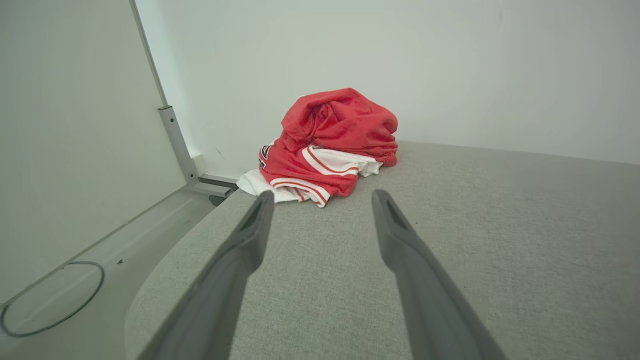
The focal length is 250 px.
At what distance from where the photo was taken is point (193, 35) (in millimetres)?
752

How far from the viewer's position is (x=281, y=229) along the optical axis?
308mm

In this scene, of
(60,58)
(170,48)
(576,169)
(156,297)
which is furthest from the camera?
(170,48)

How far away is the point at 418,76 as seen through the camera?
0.60 m

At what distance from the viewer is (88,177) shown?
2.152 feet

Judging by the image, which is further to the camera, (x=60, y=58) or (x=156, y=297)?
(x=60, y=58)

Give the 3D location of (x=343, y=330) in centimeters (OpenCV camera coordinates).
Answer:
(1.9, 12.0, 20.8)

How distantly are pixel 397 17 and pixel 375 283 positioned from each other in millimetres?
616

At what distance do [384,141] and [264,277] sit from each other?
28.0cm

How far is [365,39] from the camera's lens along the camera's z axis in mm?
607

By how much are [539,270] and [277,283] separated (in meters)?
0.26

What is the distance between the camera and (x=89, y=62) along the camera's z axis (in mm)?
604

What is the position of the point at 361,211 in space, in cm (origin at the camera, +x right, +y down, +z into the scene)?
(5.2, 2.7, 31.6)

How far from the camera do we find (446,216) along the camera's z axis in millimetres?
293

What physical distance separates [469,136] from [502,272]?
50.5 centimetres

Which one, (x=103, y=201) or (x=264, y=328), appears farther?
(x=103, y=201)

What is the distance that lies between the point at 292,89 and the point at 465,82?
18.27 inches

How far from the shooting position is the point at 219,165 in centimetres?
97.6

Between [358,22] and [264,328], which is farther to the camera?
[358,22]

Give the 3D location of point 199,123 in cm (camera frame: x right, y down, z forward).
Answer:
(-46.4, -26.0, 91.1)

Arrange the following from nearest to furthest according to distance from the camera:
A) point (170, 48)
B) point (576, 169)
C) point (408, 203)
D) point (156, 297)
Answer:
point (156, 297), point (408, 203), point (576, 169), point (170, 48)

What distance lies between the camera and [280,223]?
31.7 cm

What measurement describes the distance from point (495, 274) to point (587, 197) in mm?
208
